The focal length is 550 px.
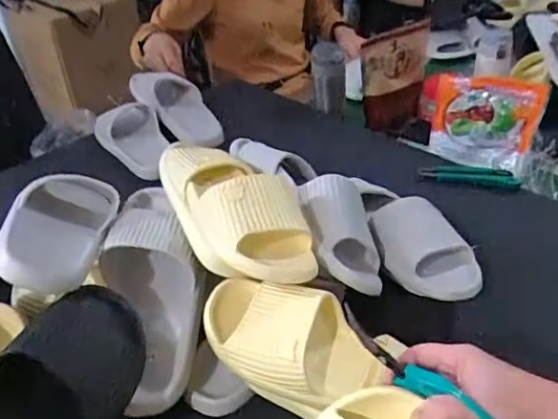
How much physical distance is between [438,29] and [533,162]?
663 millimetres

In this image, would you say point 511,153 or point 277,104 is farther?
point 277,104

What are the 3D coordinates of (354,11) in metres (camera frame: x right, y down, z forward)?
(0.343, -0.890, 2.501)

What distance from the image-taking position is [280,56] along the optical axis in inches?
65.18

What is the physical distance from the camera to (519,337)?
949mm

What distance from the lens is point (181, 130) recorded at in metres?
1.07

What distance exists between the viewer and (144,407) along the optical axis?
21.36 inches

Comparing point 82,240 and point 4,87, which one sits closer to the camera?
point 82,240

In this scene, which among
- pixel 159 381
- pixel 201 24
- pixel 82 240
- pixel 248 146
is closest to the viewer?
pixel 159 381

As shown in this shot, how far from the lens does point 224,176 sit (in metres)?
0.70

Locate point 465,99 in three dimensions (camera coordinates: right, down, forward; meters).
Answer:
(0.341, -0.200, 1.012)

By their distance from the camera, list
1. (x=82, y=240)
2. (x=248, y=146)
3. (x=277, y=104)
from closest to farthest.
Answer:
1. (x=82, y=240)
2. (x=248, y=146)
3. (x=277, y=104)

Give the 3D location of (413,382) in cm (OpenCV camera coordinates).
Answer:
(10.5, 13.5, 43.5)

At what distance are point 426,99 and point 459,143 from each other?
201 mm

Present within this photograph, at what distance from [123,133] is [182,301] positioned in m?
0.56

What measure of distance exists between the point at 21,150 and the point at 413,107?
3.009 feet

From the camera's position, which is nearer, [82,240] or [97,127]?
[82,240]

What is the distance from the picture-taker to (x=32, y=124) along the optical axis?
51.58 inches

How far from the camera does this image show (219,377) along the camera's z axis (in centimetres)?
58.1

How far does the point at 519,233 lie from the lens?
90.0 cm

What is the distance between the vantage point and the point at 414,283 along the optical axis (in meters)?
0.66

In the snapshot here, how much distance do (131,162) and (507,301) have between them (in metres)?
0.69

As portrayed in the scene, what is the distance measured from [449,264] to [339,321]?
18.5 cm
